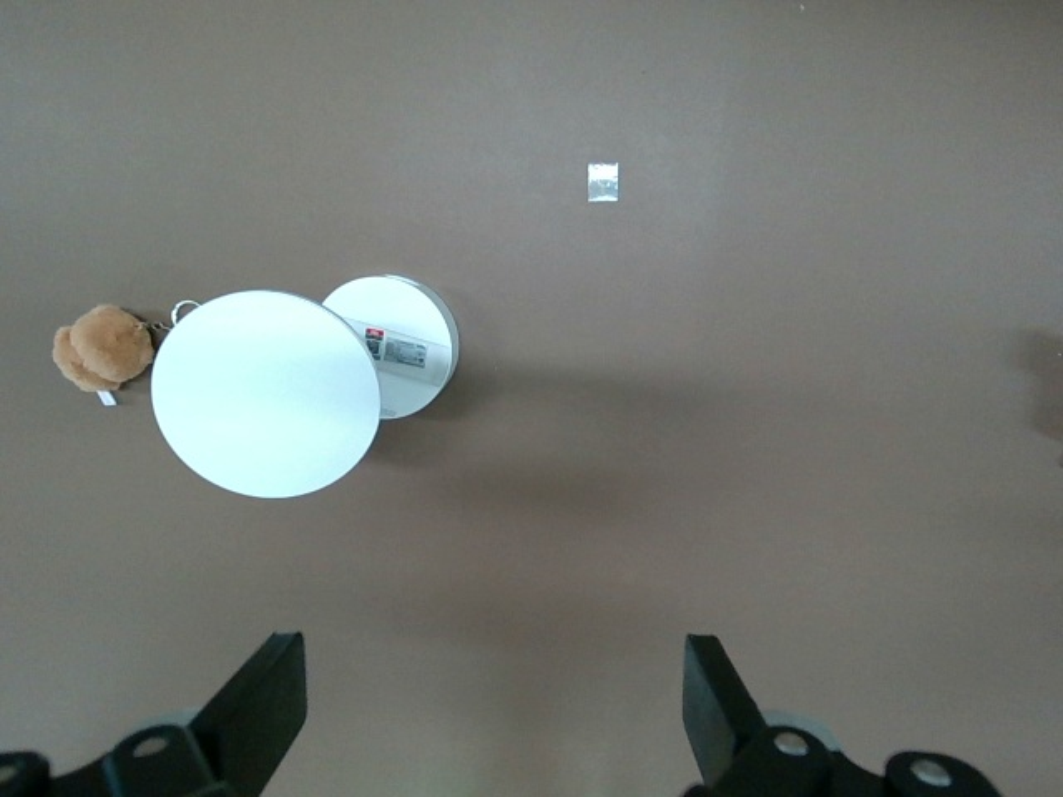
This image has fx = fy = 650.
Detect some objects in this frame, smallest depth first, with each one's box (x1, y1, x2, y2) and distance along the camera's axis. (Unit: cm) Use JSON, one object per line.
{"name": "round white lamp", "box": [151, 277, 458, 498], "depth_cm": 34.6}
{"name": "silver square sticker", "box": [588, 163, 620, 203], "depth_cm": 51.9}
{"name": "brown plush keychain", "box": [53, 306, 154, 392], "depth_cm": 53.6}

